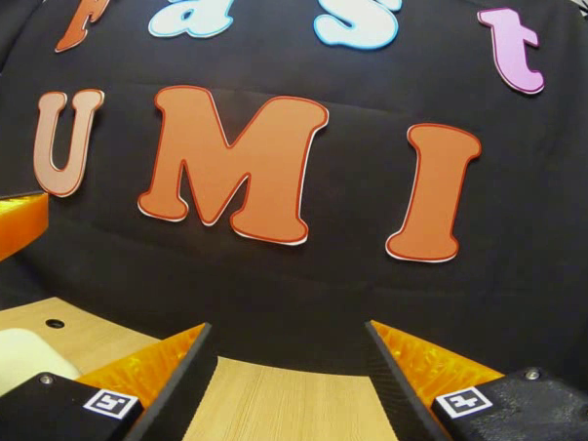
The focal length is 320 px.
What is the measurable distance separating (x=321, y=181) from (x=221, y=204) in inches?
7.67

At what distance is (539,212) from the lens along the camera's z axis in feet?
1.795

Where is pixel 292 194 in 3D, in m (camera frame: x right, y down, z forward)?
(-0.003, -0.053, 0.574)

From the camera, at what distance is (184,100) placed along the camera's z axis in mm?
559

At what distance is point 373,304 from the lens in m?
0.616

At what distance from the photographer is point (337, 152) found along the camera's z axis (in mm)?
556

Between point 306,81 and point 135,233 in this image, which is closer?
point 306,81

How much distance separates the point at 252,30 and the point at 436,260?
25.93 inches

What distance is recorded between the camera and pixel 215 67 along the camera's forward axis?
0.551 metres

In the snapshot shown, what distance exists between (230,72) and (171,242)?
0.414 metres

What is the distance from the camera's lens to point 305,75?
53.9 cm

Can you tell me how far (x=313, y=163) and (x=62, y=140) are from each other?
24.09 inches

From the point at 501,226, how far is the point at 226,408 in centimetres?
69.1

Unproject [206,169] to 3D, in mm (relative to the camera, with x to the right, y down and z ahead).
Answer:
(-169, -109, 577)

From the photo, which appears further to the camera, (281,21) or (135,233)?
(135,233)

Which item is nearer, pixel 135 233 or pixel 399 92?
pixel 399 92

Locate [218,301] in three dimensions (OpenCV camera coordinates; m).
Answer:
(-0.159, 0.201, 0.641)

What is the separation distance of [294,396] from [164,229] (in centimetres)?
48.6

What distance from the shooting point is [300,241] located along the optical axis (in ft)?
1.940

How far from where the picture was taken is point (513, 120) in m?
0.515

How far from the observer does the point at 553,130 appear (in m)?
0.507
